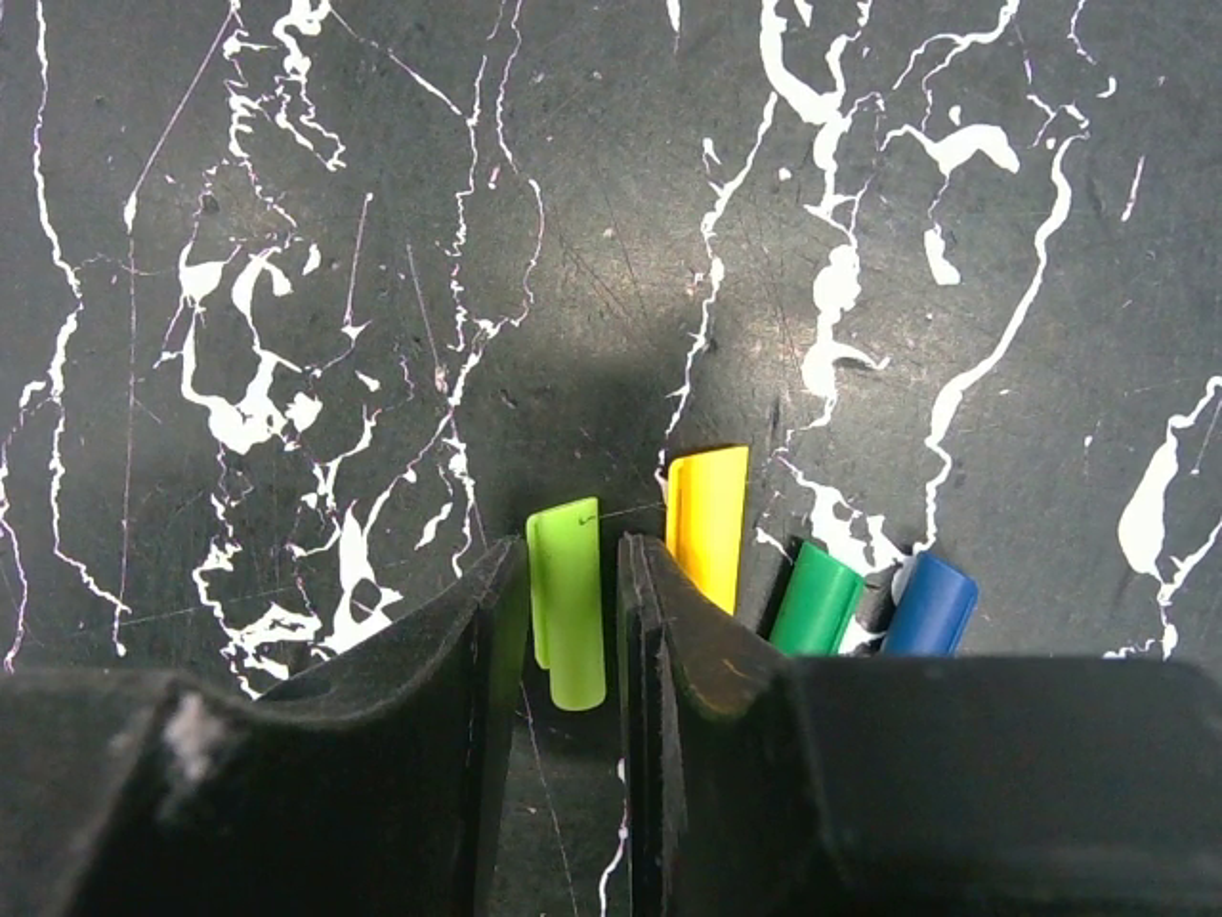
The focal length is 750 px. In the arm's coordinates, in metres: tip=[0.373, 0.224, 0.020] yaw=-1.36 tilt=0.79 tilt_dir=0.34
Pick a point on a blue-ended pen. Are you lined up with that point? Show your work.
Blue-ended pen: at (940, 597)
Where the gripper would land, going straight down: (571, 550)
Error right in the picture ≈ 0.070 m
Error up in the picture ≈ -0.006 m
Picture right, in the arm's axes = (cos(yaw), sin(yaw)) = (cos(-1.36), sin(-1.36)) = (0.209, -0.978)
Picture up, in the arm's axes = (-sin(yaw), cos(yaw)) = (0.978, 0.209)
Move = error right × picture right + error up × picture up = 0.070 × (0.209, -0.978) + (-0.006) × (0.978, 0.209) = (0.009, -0.070) m
New position = tip + move = (0.373, 0.224) + (0.009, -0.070) = (0.382, 0.154) m
Length of the move = √(0.009² + (-0.070)²) = 0.071 m
Lined up (within 0.02 m)? 0.071 ≥ 0.02, so no
